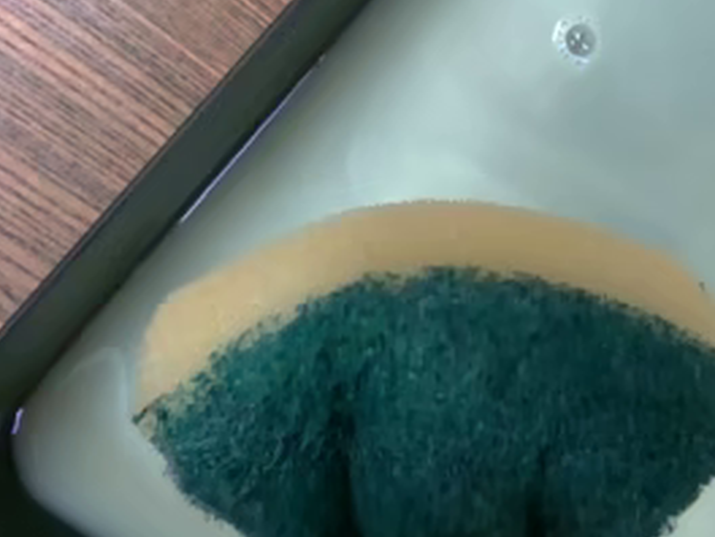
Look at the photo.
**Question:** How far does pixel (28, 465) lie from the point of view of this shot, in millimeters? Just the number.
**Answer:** 181

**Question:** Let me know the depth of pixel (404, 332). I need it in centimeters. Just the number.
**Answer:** 7.7

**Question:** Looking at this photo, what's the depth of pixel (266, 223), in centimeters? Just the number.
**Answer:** 18.4

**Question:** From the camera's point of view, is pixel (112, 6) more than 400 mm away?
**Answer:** no

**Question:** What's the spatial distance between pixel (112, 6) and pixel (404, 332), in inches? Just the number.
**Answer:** 5.0

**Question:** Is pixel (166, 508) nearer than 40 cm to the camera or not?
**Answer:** yes

